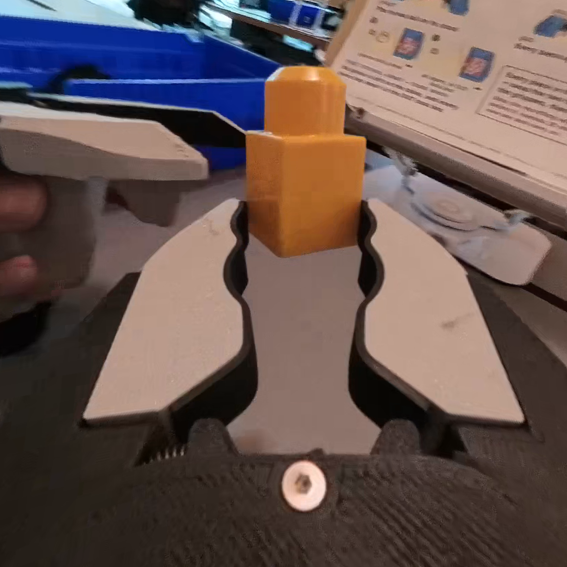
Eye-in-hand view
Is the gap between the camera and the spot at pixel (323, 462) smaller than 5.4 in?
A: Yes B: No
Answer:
A
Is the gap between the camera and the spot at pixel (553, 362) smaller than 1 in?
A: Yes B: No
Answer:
B
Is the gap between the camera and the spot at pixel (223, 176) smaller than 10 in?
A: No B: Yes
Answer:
A
